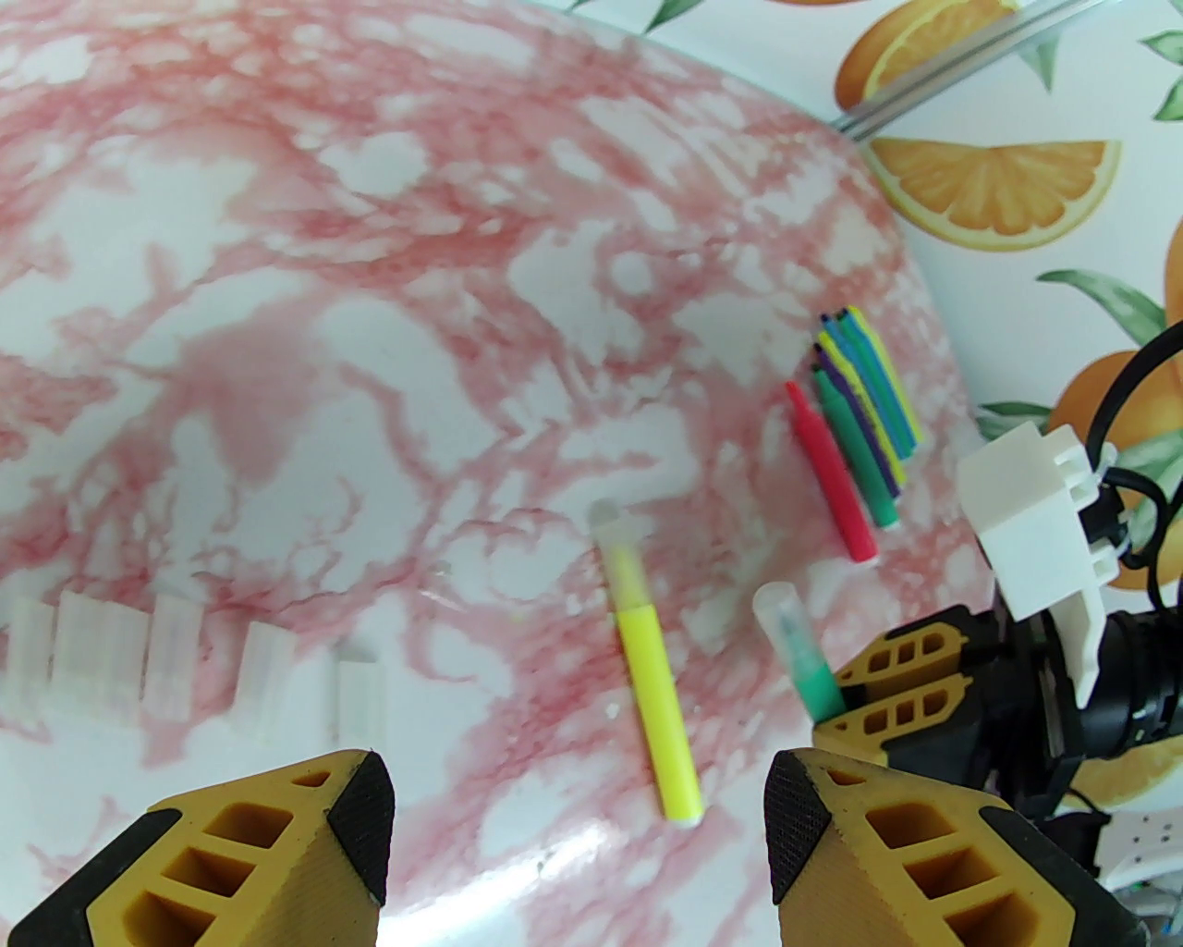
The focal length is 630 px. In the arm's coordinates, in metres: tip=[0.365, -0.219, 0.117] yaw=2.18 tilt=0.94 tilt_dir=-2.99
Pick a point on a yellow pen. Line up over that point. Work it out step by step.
Yellow pen: pixel (614, 531)
Going straight down, the gripper lands at: (362, 720)
Offset right in the image ~ 0.095 m
Offset up in the image ~ 0.073 m
Image right, in the arm's axes = (cos(yaw), sin(yaw)) = (cos(2.18), sin(2.18)) = (-0.572, 0.820)
Image up, in the arm's axes = (-sin(yaw), cos(yaw)) = (-0.820, -0.572)
Move = offset right * image right + offset up * image up = 0.095 * (-0.572, 0.820) + 0.073 * (-0.820, -0.572) = (-0.114, 0.036) m
Goal = tip + move = (0.365, -0.219) + (-0.114, 0.036) = (0.251, -0.183) m
Distance to move = sqrt((-0.114)**2 + 0.036**2) = 0.120 m
Lined up already (within 0.02 m)? 0.120 >= 0.02, so no
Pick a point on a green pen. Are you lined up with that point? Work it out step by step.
Green pen: pixel (860, 461)
Going straight down, the gripper lands at: (362, 720)
Offset right in the image ~ 0.292 m
Offset up in the image ~ 0.140 m
Image right, in the arm's axes = (cos(yaw), sin(yaw)) = (cos(2.18), sin(2.18)) = (-0.572, 0.820)
Image up, in the arm's axes = (-sin(yaw), cos(yaw)) = (-0.820, -0.572)
Move = offset right * image right + offset up * image up = 0.292 * (-0.572, 0.820) + 0.140 * (-0.820, -0.572) = (-0.282, 0.159) m
Goal = tip + move = (0.365, -0.219) + (-0.282, 0.159) = (0.083, -0.060) m
Distance to move = sqrt((-0.282)**2 + 0.159**2) = 0.324 m
Lined up (within 0.02 m)? 0.324 >= 0.02, so no
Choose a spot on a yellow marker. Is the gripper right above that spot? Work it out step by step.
Yellow marker: pixel (839, 360)
Going straight down, the gripper lands at: (362, 720)
Offset right in the image ~ 0.282 m
Offset up in the image ~ 0.209 m
Image right, in the arm's axes = (cos(yaw), sin(yaw)) = (cos(2.18), sin(2.18)) = (-0.572, 0.820)
Image up, in the arm's axes = (-sin(yaw), cos(yaw)) = (-0.820, -0.572)
Move = offset right * image right + offset up * image up = 0.282 * (-0.572, 0.820) + 0.209 * (-0.820, -0.572) = (-0.333, 0.112) m
Goal = tip + move = (0.365, -0.219) + (-0.333, 0.112) = (0.032, -0.107) m
Distance to move = sqrt((-0.333)**2 + 0.112**2) = 0.351 m
Lined up (within 0.02 m)? 0.351 >= 0.02, so no
